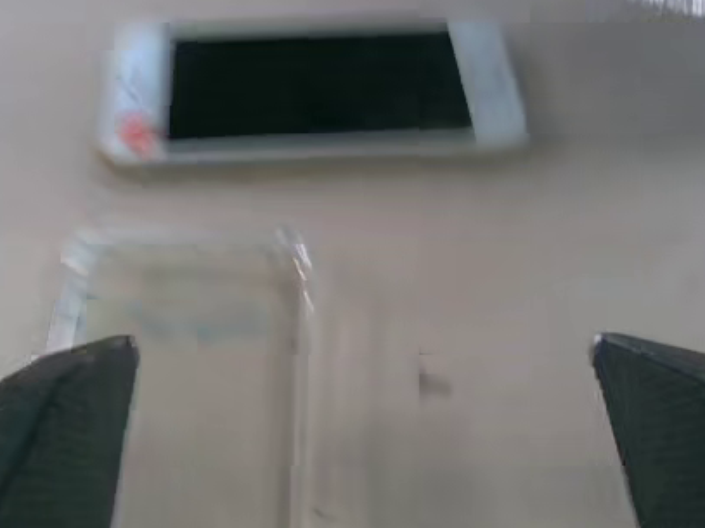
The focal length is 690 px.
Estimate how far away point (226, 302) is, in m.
0.17
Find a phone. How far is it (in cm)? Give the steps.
Pixel: (312, 90)
Edge pixels: (103, 97), (517, 84)
Size in pixels = sqrt((517 - 103)**2 + (97 - 84)**2) = 414 px
Real size ~ 12.1 cm
Depth = focal length * real size / size in pixels = 690 * 12.1 / 414 = 20.2 cm
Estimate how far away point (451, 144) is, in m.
0.19
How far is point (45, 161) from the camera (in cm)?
18.9
